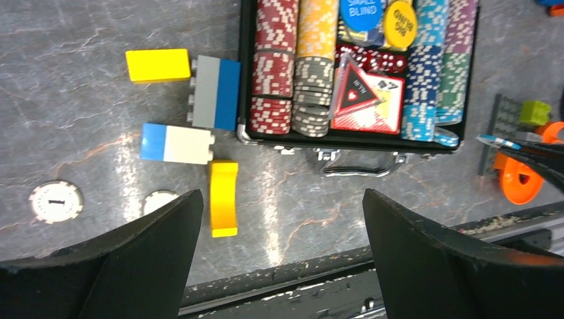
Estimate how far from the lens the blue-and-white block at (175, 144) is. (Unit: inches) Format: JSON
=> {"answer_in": 10.1}
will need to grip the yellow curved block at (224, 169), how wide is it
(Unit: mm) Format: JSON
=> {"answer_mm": 26}
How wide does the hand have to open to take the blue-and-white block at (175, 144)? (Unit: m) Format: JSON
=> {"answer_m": 0.032}
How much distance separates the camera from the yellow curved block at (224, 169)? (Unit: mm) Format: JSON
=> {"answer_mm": 283}
